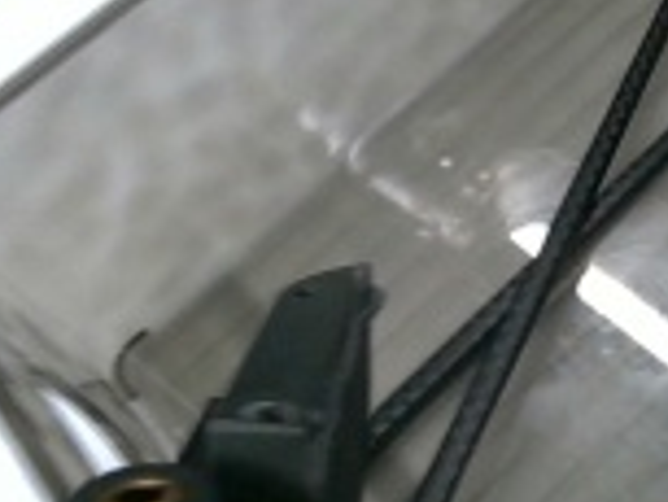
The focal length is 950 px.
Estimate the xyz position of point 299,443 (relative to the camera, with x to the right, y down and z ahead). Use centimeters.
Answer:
(-0.2, 1.4, 7.2)

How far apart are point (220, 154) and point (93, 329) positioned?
5.0 cm

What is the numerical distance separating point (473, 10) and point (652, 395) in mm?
111

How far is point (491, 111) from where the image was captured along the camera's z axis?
0.778ft

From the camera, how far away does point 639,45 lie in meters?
0.23

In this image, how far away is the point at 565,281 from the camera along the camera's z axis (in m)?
0.21

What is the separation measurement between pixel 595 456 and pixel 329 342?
11.5cm

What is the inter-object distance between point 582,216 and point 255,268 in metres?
0.08

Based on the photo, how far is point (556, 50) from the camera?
24.1 centimetres

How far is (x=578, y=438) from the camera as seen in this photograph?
18.8cm

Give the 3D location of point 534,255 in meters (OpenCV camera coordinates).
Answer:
(0.046, 0.001, 0.211)

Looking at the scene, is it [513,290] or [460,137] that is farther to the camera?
[460,137]

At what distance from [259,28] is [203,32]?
14 mm

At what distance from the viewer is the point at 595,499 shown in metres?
0.18

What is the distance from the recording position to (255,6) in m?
0.20

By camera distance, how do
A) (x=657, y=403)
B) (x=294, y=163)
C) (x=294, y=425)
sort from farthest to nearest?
(x=294, y=163)
(x=657, y=403)
(x=294, y=425)

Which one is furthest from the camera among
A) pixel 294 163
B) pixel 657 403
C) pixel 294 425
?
pixel 294 163

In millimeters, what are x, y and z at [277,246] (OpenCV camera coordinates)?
(-13, -1, 240)

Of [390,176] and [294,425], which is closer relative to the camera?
[294,425]

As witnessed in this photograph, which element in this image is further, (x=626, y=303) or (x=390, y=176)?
(x=390, y=176)

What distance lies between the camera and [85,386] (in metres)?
0.20

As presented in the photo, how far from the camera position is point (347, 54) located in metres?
0.23

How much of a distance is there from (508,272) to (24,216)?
10.3cm
